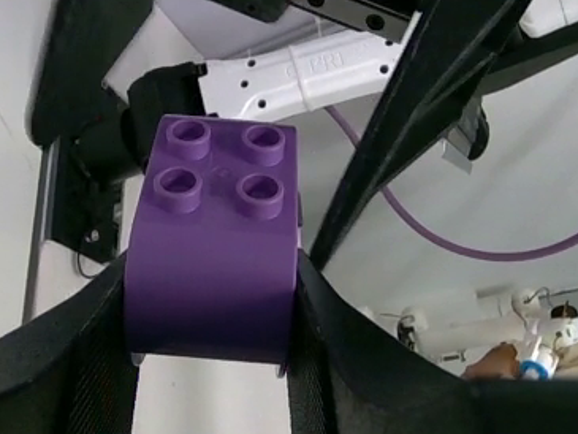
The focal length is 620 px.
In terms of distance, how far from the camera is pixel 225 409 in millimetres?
716

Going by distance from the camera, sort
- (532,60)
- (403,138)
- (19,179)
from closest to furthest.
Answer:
(403,138) < (532,60) < (19,179)

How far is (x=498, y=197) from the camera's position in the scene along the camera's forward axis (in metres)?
1.64

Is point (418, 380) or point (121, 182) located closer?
point (418, 380)

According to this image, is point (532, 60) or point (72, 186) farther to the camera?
point (72, 186)

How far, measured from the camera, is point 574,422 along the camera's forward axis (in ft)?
0.11

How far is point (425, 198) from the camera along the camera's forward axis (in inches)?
63.70

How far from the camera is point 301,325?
0.11 metres

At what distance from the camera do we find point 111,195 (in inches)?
23.30

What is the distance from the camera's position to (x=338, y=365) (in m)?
0.08

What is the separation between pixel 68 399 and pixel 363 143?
8.1 cm

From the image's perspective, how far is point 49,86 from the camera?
138mm

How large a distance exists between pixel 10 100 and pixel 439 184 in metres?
1.21

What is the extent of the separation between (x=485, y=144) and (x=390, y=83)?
1.00 m

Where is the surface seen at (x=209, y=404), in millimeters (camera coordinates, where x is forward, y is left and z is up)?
(690, 88, -206)

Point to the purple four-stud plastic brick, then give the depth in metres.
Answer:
(209, 251), 0.111 metres

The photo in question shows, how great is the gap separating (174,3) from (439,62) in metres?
0.75

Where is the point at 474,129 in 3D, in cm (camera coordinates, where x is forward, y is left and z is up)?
(97.7, -28.5, 13.7)
